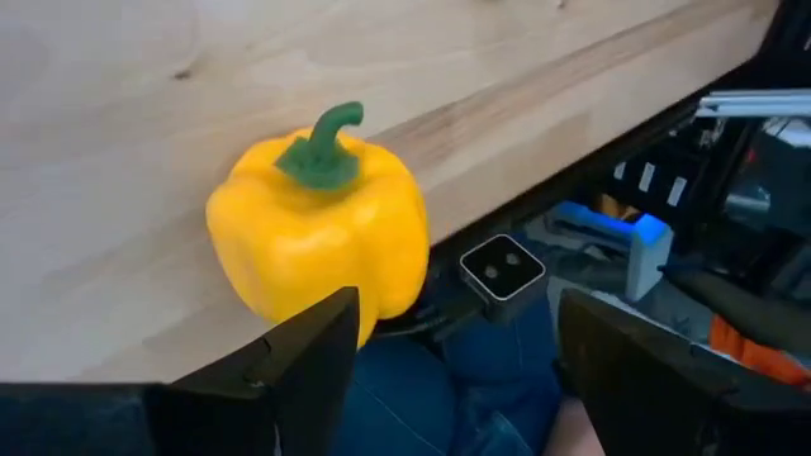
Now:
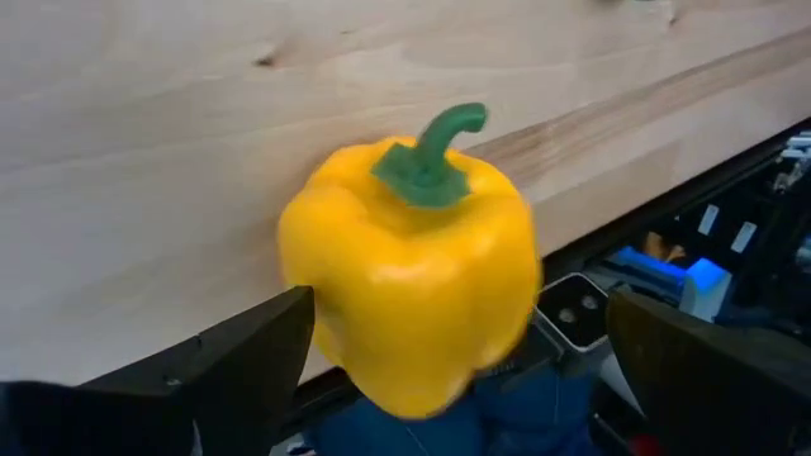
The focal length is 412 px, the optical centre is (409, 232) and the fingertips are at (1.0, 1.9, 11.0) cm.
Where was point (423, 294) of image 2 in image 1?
[321, 259]
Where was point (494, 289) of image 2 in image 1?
[385, 249]
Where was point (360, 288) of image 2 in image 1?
[269, 256]
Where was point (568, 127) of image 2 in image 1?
[475, 106]
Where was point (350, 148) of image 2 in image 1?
[263, 143]
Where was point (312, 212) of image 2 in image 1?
[230, 201]
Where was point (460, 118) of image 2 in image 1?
[341, 115]
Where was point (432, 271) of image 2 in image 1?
[327, 240]
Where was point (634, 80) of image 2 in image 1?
[534, 59]
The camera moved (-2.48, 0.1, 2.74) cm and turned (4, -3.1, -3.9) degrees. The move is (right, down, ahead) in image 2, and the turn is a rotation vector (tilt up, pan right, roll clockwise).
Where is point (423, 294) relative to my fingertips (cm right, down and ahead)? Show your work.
In image 1: (321, 259)
Lens distortion: small
Corrected for the turn = (321, 259) rotated by (-4, 3.1, 3.9) degrees = (341, 282)
Disparity in x = 341 - 423 = -82 px
Pixels from centre = 341 - 409 = -68 px
Depth = (focal length * move right - pixels from centre * move ahead) / disparity = (412 * (-2.48) - (-68) * 2.74) / (-82) = (-1021.76 - (-186.32)) / (-82) = -835.44 / (-82) = 10.2 cm
Right of the camera = (x - centre x) * depth / focal length = (423 - 409) * 10.2 / 412 = 0.3 cm
Down from the camera = (y - centre y) * depth / focal length = (294 - 232) * 10.2 / 412 = 1.5 cm
Offset = (right, down, depth) - fingertips = (0.3, 1.5, 10.2) - (1.0, 1.9, 11.0) = (-0.7, -0.4, -0.8) cm
Between the fingers? yes
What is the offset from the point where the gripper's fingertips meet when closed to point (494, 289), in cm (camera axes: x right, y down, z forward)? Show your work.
In image 1: (385, 249)
Lens distortion: small
Corrected for the turn = (385, 249) rotated by (-4, 3.1, 3.9) degrees = (405, 277)
Disparity in x = 405 - 494 = -89 px
Pixels from centre = 405 - 409 = -4 px
Depth = (focal length * move right - pixels from centre * move ahead) / disparity = (412 * (-2.48) - (-4) * 2.74) / (-89) = (-1021.76 - (-10.96)) / (-89) = -1010.8 / (-89) = 11.4 cm
Right of the camera = (x - centre x) * depth / focal length = (494 - 409) * 11.4 / 412 = 2.4 cm
Down from the camera = (y - centre y) * depth / focal length = (289 - 232) * 11.4 / 412 = 1.6 cm
Offset = (right, down, depth) - fingertips = (2.4, 1.6, 11.4) - (1.0, 1.9, 11.0) = (1.4, -0.3, 0.4) cm
Between the fingers? yes
